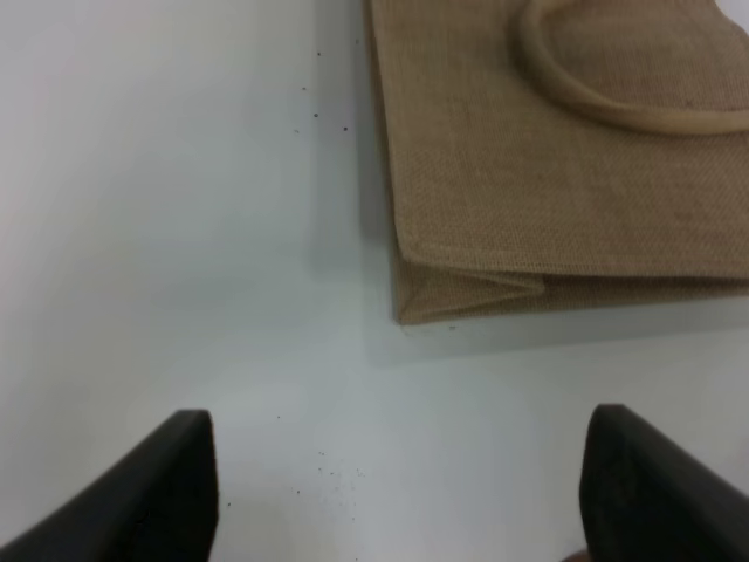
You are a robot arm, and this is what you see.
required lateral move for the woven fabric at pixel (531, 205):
Right.
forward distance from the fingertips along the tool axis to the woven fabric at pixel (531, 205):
26 centimetres.
